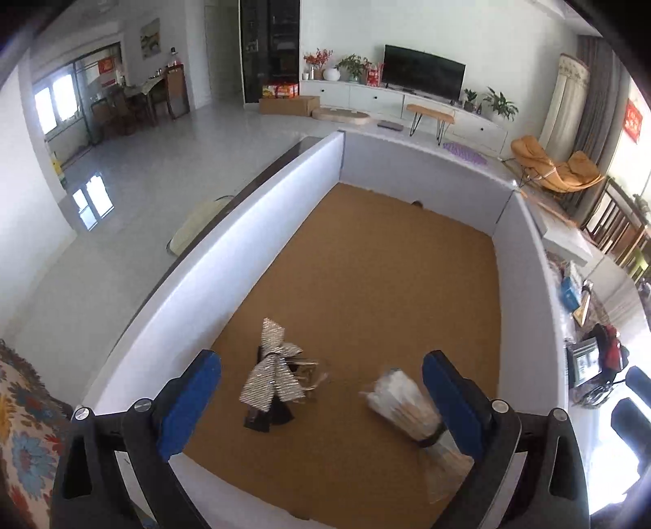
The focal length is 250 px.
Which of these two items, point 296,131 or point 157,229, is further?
point 296,131

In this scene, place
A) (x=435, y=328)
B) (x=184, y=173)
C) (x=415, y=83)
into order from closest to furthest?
(x=435, y=328) → (x=184, y=173) → (x=415, y=83)

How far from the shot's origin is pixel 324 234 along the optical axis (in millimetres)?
320

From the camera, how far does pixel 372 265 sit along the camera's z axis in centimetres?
29.0

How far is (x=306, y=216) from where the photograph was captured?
1.087ft

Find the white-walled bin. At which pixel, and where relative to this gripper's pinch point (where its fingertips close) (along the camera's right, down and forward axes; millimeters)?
(171, 309), offset (-106, -15, 27)

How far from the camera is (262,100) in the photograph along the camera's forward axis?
2.320 m

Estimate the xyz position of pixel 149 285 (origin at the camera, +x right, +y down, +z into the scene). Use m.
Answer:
(-0.853, 0.013, 1.054)

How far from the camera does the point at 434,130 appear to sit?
83.73 inches

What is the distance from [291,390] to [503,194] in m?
0.399

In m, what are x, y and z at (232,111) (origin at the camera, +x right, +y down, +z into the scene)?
(-1.192, -2.371, 2.732)

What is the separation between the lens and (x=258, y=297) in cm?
26.1

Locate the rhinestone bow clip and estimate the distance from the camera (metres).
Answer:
(274,370), 0.191 metres

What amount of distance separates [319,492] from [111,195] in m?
2.599

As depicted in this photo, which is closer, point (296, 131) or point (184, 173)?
point (184, 173)

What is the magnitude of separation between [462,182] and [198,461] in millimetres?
474

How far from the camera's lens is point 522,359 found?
0.598 feet

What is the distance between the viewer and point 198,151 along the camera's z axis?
195.7 centimetres

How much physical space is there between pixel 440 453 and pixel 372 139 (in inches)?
15.76
